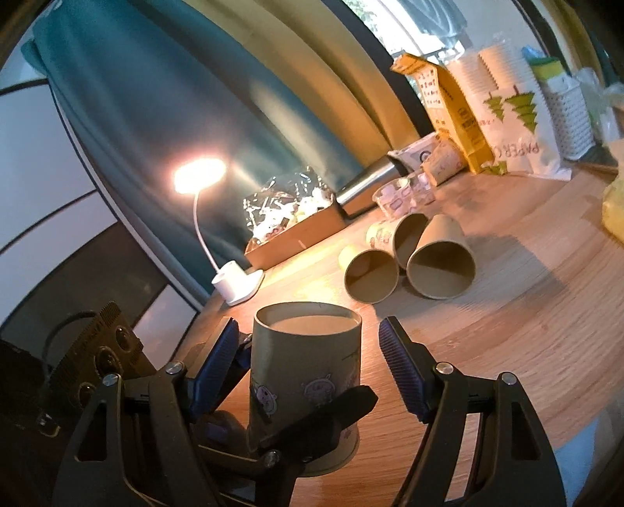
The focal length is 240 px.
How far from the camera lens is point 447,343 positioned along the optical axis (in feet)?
0.60

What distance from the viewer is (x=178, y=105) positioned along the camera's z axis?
465 mm

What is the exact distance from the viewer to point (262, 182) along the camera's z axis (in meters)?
0.59

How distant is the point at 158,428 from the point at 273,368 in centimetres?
5.3

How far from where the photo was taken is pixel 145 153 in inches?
19.50

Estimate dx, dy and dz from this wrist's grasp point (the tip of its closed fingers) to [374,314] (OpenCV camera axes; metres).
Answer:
(0.078, 0.034, 0.148)

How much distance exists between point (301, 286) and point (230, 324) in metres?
0.34

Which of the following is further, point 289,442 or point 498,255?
point 498,255

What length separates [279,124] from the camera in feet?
1.59

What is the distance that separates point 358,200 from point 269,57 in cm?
37.3

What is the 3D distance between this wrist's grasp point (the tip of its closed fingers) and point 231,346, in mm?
46

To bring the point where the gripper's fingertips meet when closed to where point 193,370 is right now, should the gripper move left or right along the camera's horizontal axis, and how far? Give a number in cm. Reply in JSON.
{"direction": "left", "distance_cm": 4.3}

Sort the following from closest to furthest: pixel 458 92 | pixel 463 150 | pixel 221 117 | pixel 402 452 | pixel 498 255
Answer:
pixel 402 452
pixel 498 255
pixel 458 92
pixel 463 150
pixel 221 117

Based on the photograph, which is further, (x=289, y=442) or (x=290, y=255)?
(x=290, y=255)

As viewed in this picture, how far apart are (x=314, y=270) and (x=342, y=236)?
10.2 cm

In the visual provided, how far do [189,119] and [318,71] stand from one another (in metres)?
0.34

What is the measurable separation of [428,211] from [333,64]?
1.184 ft

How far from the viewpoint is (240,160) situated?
562 millimetres

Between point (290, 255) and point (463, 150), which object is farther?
point (290, 255)

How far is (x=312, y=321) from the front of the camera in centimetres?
10.4

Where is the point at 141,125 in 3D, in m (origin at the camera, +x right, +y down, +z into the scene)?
(-0.453, -0.354, 0.460)

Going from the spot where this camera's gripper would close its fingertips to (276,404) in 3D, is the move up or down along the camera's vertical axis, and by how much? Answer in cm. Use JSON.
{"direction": "down", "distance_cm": 2.6}

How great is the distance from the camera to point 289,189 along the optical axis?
1.897 ft

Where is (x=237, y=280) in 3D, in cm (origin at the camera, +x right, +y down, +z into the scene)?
(-16.7, 5.8, 55.0)

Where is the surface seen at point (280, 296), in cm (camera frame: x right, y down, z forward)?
(-5.3, 7.8, 46.1)

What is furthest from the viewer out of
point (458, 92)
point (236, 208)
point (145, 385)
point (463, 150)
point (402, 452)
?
point (236, 208)

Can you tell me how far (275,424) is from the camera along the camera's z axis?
85 mm
